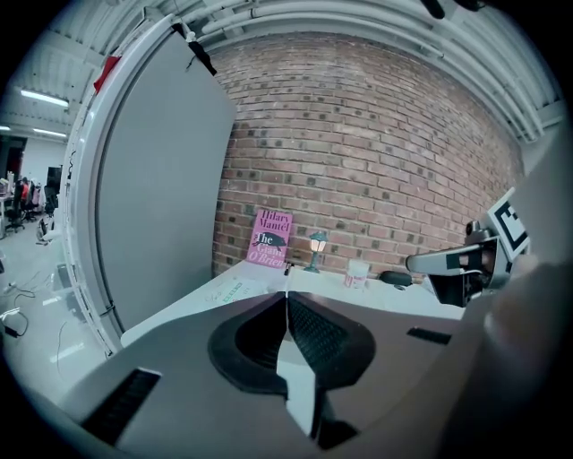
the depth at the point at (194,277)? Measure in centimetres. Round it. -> 52 centimetres
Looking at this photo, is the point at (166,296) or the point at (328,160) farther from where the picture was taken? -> the point at (328,160)
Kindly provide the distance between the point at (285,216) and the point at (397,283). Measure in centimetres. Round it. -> 63 centimetres
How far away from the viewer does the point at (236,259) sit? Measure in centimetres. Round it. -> 69 centimetres
